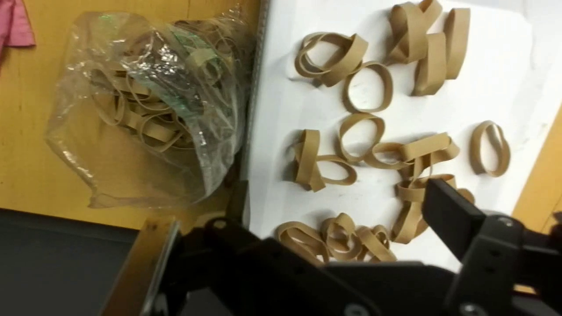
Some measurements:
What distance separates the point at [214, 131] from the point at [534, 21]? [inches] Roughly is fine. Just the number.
11
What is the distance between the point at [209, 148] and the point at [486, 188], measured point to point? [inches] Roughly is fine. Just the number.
11
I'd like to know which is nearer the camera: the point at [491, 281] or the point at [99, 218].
point at [491, 281]
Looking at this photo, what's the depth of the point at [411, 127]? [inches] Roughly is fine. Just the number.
12
